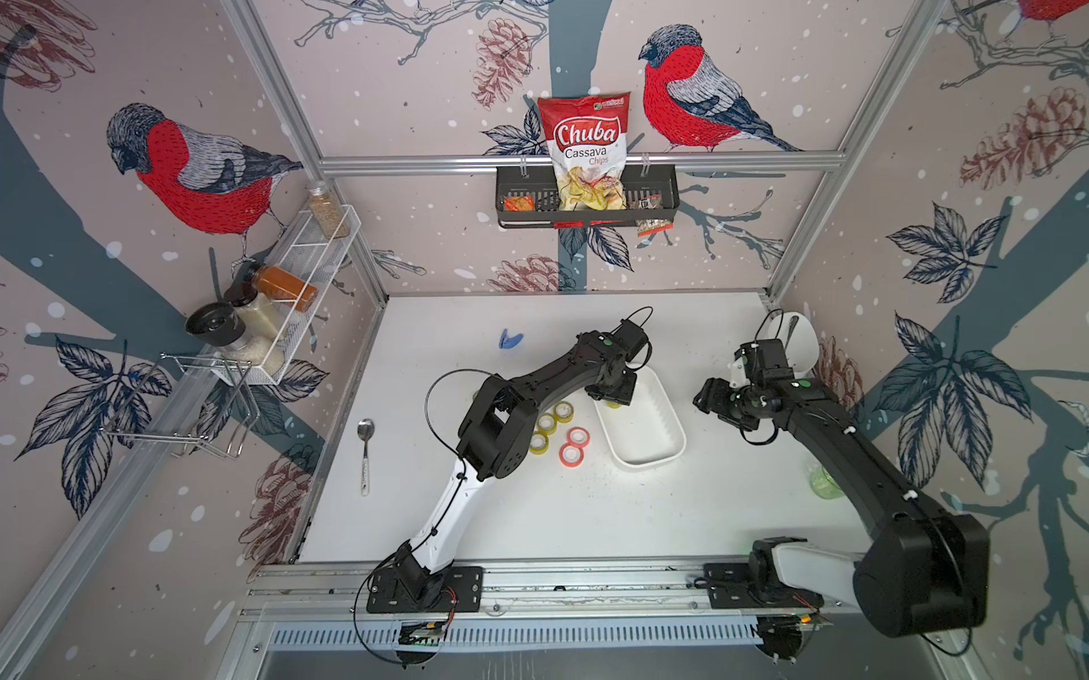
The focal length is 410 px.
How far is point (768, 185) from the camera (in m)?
1.04
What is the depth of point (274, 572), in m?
0.78
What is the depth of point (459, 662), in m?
0.68
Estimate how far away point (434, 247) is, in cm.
114.7
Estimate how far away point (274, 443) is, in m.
0.82
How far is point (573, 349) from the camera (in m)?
0.69
